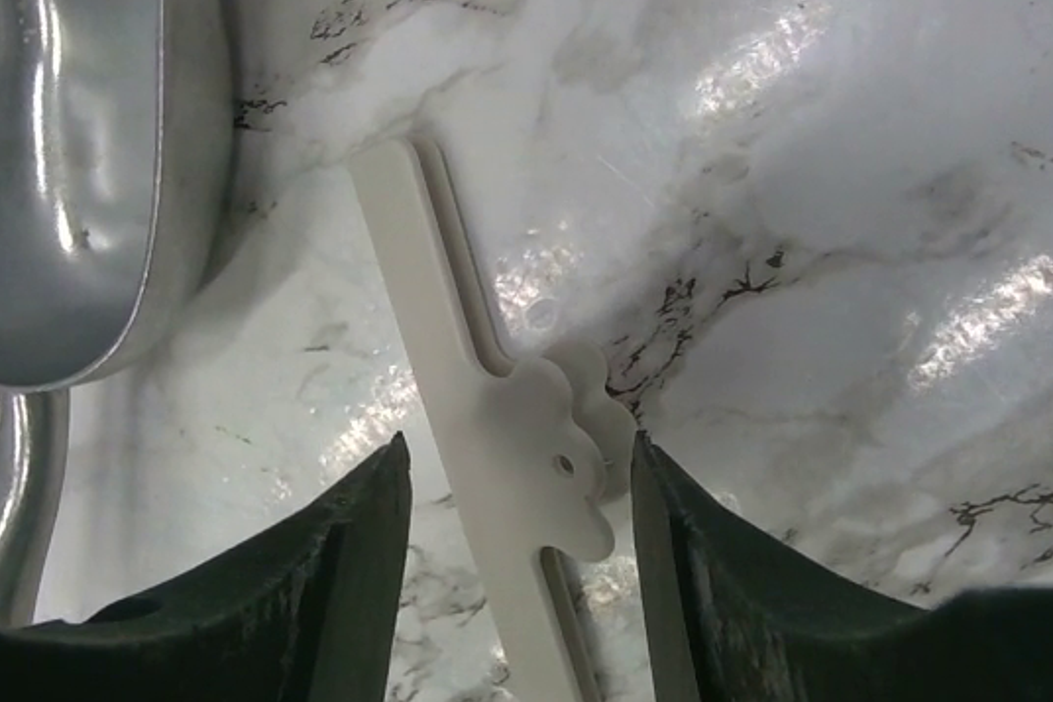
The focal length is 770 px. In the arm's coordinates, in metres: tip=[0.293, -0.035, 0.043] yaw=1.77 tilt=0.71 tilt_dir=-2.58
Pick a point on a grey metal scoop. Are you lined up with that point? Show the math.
Grey metal scoop: pixel (77, 93)
Spot straight below the gripper: (548, 437)
Offset right in the image ≈ -0.125 m
Offset up in the image ≈ 0.078 m
Image right, in the arm's axes = (cos(yaw), sin(yaw)) = (cos(1.77), sin(1.77)) = (-0.198, 0.980)
Image up, in the arm's axes = (-sin(yaw), cos(yaw)) = (-0.980, -0.198)
Move = offset right × image right + offset up × image up = -0.125 × (-0.198, 0.980) + 0.078 × (-0.980, -0.198) = (-0.052, -0.138) m
Target = tip + move = (0.293, -0.035) + (-0.052, -0.138) = (0.241, -0.173) m
Length of the move = √((-0.052)² + (-0.138)²) = 0.147 m
Lined up (within 0.02 m)? 0.147 ≥ 0.02, so no
